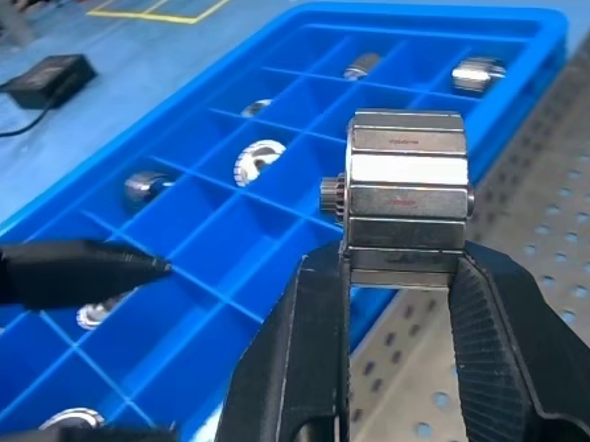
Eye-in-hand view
Could you tell me how far apart the surface at (x=62, y=280) and the surface at (x=474, y=120) really are? Tell me briefly. Answer: I'd say 215 mm.
What depth would a depth sensor at the camera report for the surface at (x=62, y=280)? Tell me briefly. Answer: The depth is 194 mm.
How far from the camera would you say the surface at (x=580, y=230) is? Tell me briefly. Answer: Depth: 269 mm.
depth of the surface at (x=382, y=95)
Tell me briefly. Answer: 359 mm or so.
what is distance between the surface at (x=580, y=230) and the surface at (x=81, y=91)
Tell me briefly. Answer: My estimate is 622 mm.
From this vantage point, how far off is the surface at (x=474, y=120)? Tell me briefly. Answer: Roughly 280 mm.
How far away from the viewer does the surface at (x=3, y=405) sit? Tell me briefly. Answer: Depth: 290 mm.
delta depth the surface at (x=81, y=91) vs the surface at (x=12, y=422)? Tell me briefly. Answer: It's 439 mm farther away.
